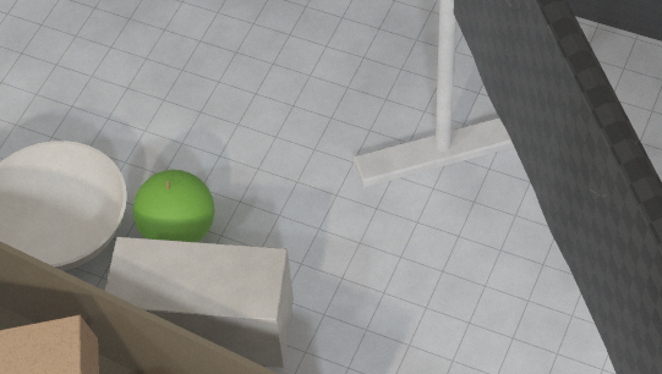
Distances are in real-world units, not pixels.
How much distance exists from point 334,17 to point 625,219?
2.073 feet

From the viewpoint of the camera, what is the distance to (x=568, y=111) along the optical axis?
0.896 m

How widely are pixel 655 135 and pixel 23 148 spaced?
56.5cm

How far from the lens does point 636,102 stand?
135.2 cm

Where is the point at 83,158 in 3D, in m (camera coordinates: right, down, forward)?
(-0.218, -0.025, 1.299)

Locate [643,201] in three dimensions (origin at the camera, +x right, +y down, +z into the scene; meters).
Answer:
(0.173, 0.008, 0.817)

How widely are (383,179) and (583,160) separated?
428 mm

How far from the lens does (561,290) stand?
1.243 metres

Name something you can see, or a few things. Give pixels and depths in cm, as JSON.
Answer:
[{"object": "box", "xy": [211, 291], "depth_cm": 116.2}, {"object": "bowl", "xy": [53, 202], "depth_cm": 131.1}]

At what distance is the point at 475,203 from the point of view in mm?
1297

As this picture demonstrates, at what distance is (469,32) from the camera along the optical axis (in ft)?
3.527

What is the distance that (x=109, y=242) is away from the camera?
4.112 feet

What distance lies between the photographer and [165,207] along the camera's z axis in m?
1.234

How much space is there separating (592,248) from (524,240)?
0.357 m

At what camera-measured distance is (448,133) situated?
1.295 metres
